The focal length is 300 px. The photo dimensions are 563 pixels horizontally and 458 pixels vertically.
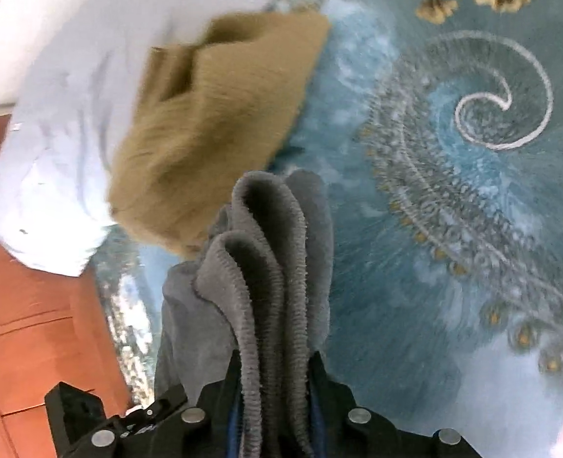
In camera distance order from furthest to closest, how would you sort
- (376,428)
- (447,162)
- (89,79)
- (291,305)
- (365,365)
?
(89,79), (365,365), (447,162), (291,305), (376,428)

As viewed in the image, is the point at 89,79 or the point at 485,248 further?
the point at 89,79

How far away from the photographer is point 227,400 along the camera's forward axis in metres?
0.078

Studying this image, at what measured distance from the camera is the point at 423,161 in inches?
6.23

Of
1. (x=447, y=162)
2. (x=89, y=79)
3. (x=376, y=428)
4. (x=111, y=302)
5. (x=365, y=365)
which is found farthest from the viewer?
(x=111, y=302)

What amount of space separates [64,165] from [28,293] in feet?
1.812

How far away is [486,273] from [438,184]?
56mm

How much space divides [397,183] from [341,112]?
64 mm

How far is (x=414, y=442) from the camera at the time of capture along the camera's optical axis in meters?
0.060

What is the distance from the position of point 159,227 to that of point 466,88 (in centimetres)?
27.0

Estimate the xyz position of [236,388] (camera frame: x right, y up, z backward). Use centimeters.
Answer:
(-1.4, -5.1, -8.6)

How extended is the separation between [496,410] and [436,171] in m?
0.146

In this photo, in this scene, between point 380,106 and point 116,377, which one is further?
point 116,377

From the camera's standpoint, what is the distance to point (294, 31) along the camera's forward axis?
0.195 m

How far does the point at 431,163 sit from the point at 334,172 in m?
0.070

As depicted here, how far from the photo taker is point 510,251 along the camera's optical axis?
0.404 feet

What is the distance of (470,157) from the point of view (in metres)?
0.138

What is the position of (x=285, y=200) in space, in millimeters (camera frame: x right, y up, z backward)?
(2, 13, -135)

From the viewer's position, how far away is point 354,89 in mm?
187

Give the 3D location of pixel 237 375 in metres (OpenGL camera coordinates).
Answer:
(-0.015, -0.049, -0.093)

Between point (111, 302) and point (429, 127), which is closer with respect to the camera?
point (429, 127)

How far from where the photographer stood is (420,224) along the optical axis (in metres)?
0.162

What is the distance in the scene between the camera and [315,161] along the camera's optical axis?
21.6 centimetres
